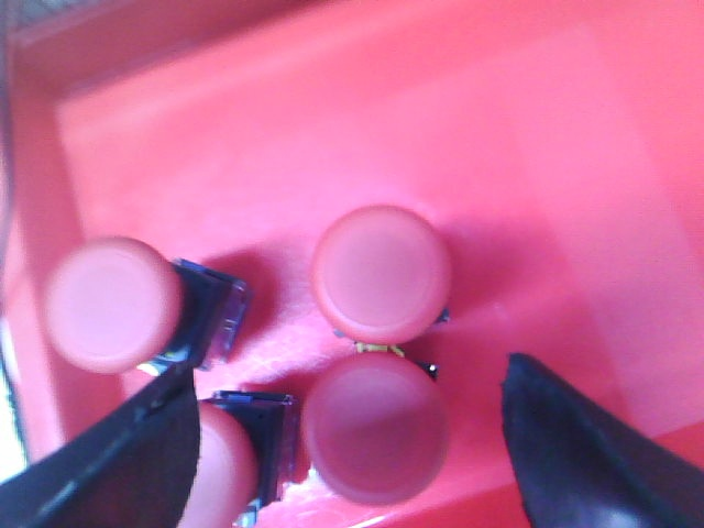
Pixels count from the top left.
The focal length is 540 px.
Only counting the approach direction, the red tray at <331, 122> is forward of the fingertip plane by 5.5 inches.
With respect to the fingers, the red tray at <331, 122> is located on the left.
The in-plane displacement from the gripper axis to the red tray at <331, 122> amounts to 0.4 inches left and 1.6 inches up.
